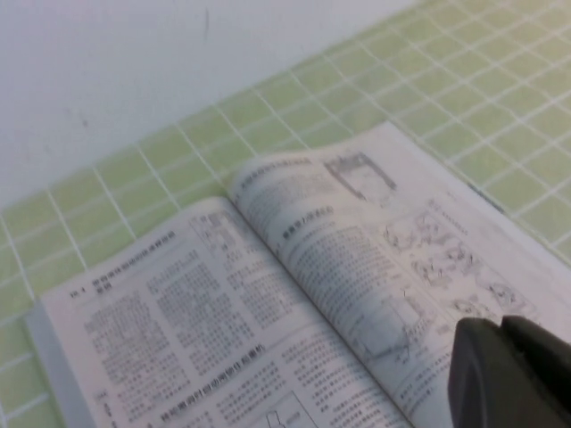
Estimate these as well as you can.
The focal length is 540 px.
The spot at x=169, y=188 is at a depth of 56.6 centimeters.
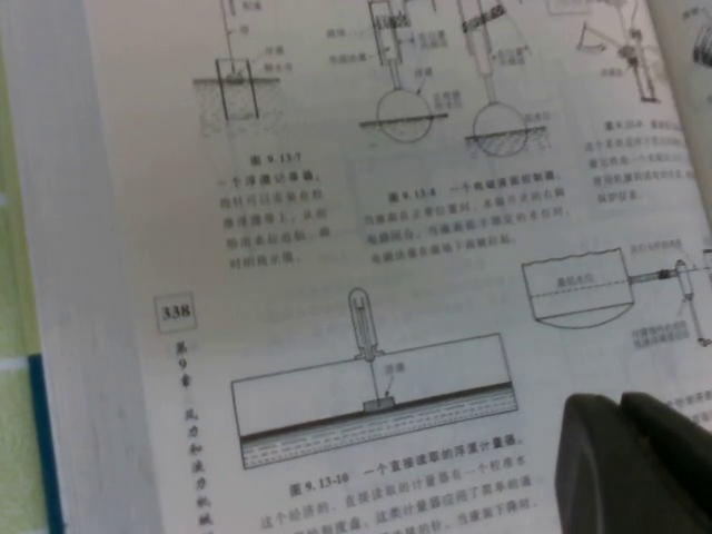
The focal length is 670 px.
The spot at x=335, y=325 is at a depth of 18.4 centimeters.
